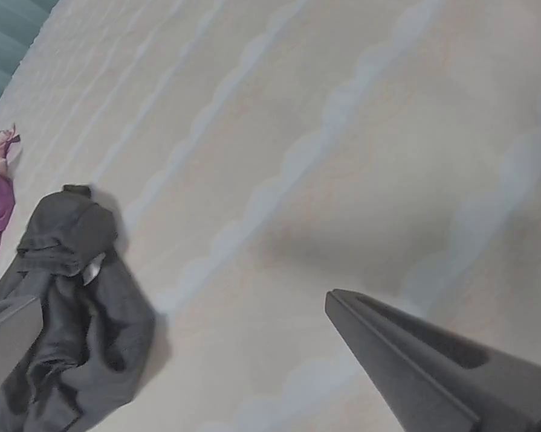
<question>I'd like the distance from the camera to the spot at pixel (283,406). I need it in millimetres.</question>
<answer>I'd say 130 mm.</answer>
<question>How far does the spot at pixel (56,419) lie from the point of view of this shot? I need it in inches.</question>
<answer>Estimated at 6.8 in.</answer>
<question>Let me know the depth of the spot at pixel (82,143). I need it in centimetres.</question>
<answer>Its depth is about 29.4 cm.</answer>
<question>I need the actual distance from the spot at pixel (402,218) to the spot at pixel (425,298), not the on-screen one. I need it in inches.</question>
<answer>Estimated: 1.2 in.</answer>
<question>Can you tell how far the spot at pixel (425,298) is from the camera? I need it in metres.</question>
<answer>Approximately 0.114 m.</answer>
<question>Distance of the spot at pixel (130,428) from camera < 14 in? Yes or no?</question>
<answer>Yes</answer>
